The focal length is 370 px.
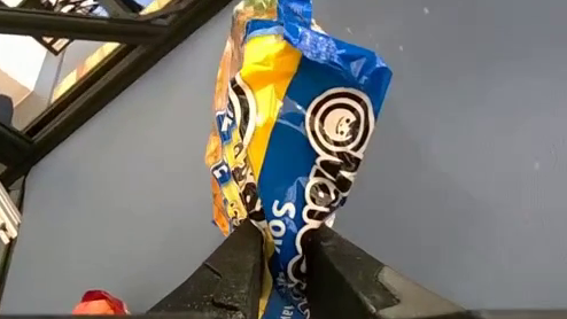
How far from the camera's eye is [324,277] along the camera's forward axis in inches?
3.22

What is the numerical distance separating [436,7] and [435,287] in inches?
6.57

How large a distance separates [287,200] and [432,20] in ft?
0.610

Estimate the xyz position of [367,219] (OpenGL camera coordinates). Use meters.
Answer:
(0.038, -0.028, -0.175)

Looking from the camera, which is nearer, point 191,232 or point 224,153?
point 224,153

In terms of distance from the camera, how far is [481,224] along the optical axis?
0.495 ft

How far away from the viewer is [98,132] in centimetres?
38.2

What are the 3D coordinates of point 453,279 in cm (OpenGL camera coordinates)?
(6.4, -4.5, -14.4)

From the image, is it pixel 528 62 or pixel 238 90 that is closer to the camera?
pixel 238 90

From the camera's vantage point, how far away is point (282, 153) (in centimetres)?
8.9

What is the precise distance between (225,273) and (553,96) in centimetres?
16.4

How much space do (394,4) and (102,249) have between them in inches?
10.45

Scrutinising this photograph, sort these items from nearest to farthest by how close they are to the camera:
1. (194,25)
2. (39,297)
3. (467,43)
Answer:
(467,43) → (39,297) → (194,25)

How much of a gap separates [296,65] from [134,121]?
0.303 metres

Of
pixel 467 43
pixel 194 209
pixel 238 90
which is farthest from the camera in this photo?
pixel 194 209

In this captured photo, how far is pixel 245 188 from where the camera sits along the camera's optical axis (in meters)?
0.097

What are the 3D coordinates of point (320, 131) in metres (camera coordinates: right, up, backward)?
(0.008, 0.006, -0.087)

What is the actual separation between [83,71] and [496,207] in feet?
1.791

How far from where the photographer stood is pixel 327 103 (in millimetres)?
86

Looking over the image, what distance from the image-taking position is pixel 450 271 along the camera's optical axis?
0.479 ft

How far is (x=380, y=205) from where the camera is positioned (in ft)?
0.579

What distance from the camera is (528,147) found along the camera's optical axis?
15.9 cm

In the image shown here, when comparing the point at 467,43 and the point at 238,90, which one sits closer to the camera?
the point at 238,90
